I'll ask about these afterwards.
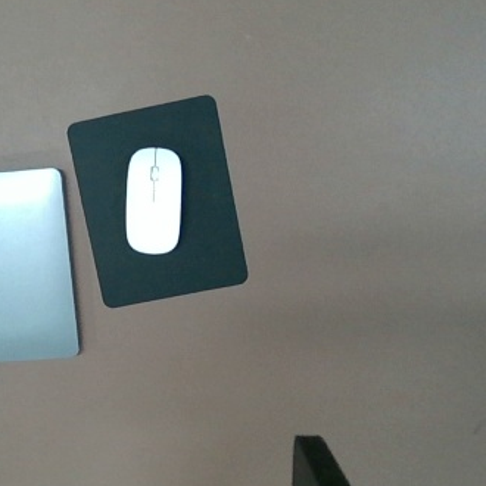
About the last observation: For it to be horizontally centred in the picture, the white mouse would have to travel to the right.
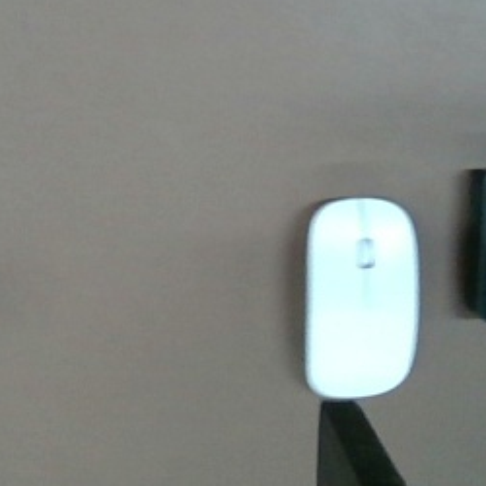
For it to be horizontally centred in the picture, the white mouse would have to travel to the left.
